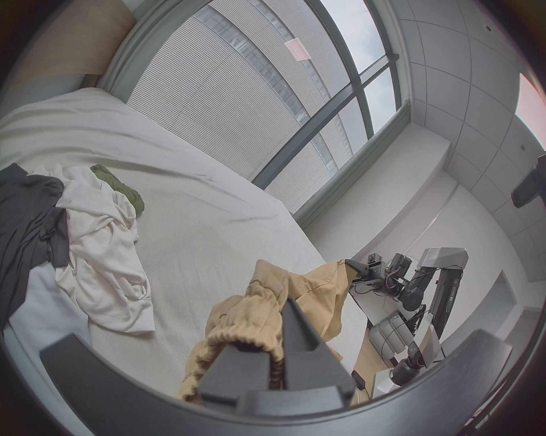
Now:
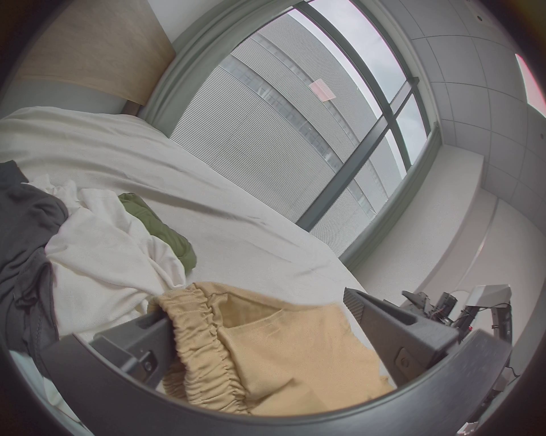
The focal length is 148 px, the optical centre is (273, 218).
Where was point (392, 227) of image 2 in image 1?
[347, 191]
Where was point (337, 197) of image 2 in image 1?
[292, 158]
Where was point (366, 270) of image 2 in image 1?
[320, 228]
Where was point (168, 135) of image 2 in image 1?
[125, 101]
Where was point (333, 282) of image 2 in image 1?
[272, 232]
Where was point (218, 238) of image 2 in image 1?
[163, 192]
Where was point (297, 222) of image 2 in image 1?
[254, 180]
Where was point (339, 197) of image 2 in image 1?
[294, 158]
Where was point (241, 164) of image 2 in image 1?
[197, 124]
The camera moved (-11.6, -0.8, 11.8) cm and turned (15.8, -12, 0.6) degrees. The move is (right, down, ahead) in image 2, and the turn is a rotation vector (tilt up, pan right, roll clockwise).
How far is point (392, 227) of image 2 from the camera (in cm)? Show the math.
Match in image 1: (347, 191)
Lens distortion: too large to triangulate
Depth by eye ≈ 170.0 cm
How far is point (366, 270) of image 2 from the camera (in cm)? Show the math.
Match in image 1: (320, 228)
Lens distortion: too large to triangulate
Depth by eye ≈ 174.1 cm
